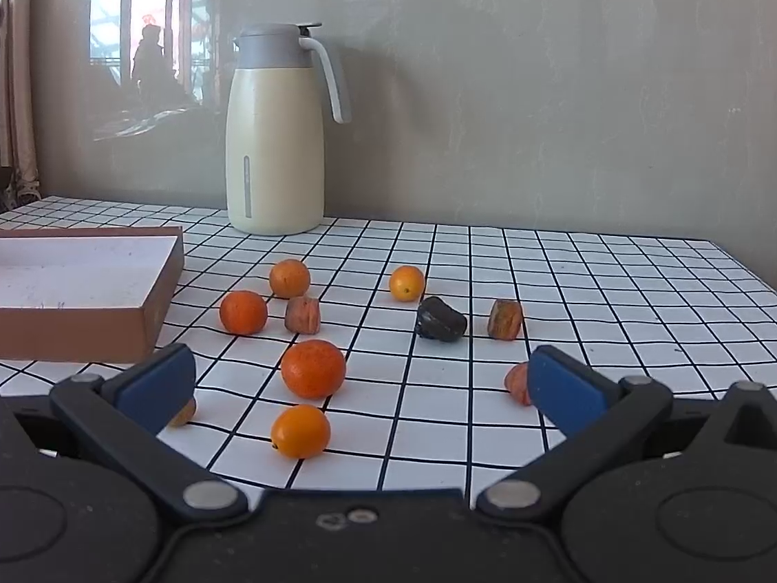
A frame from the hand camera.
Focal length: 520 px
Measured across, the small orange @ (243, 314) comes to 40 millimetres.
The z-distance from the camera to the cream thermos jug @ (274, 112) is 627 millimetres.
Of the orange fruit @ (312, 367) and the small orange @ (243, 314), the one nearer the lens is the orange fruit.
